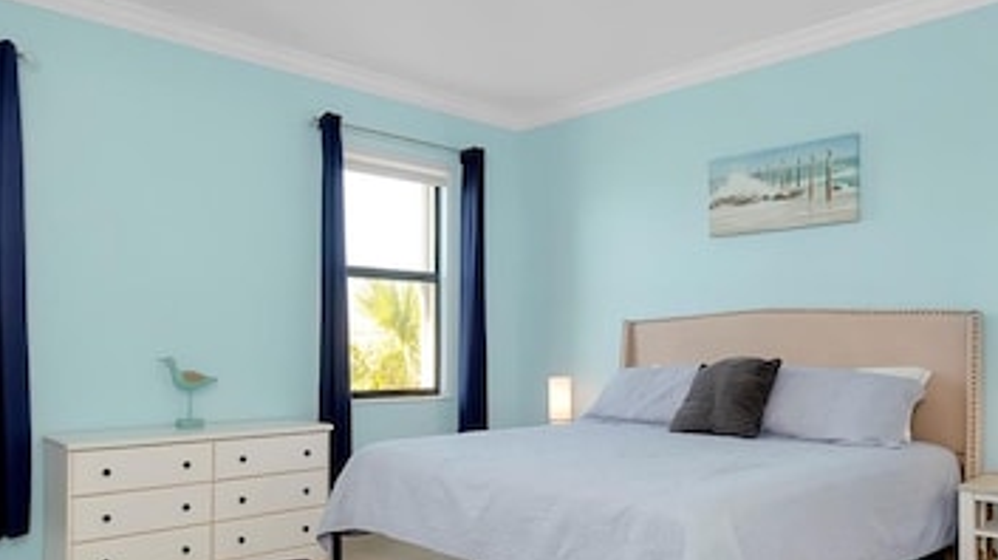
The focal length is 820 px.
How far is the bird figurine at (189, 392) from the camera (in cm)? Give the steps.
Endpoints: (170, 355), (188, 429)
Actual size ≈ 37.2 cm
Apparent size = √((188 - 170)² + (429 - 355)²) = 76 px
Distance from the camera = focal length · actual size / apparent size = 820 · 37.2 / 76 = 401.4 cm
